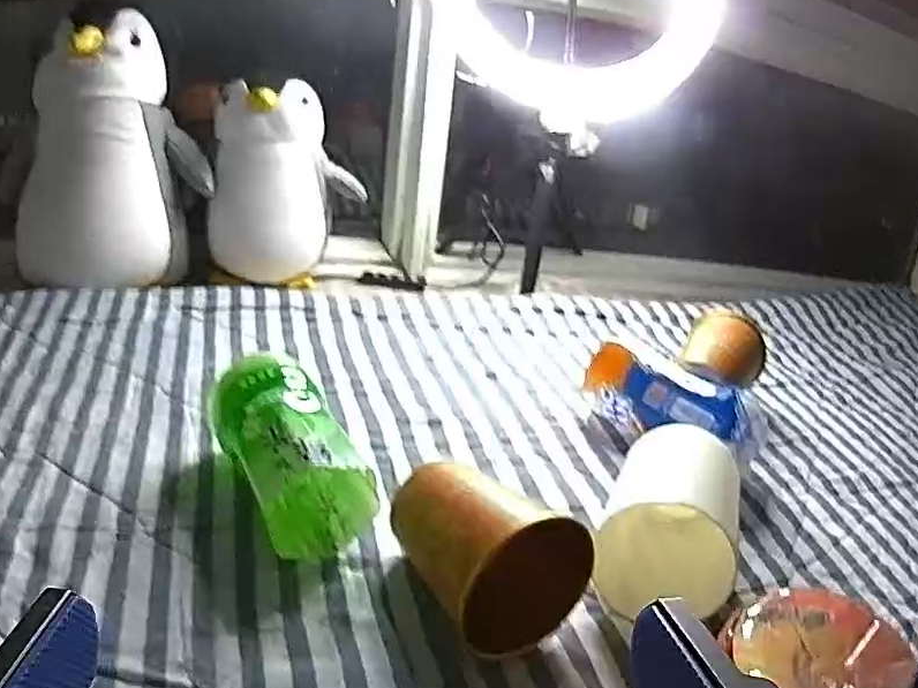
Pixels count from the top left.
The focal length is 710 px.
### Which side of the white cup at (666, 536), left or right in the camera view, faces away from the brown cup at (461, 526)?
right

### Which side of the white cup at (666, 536) needs a block so the brown cup at (461, 526) can't slide sideways into it, right or left, from the camera's view?
left

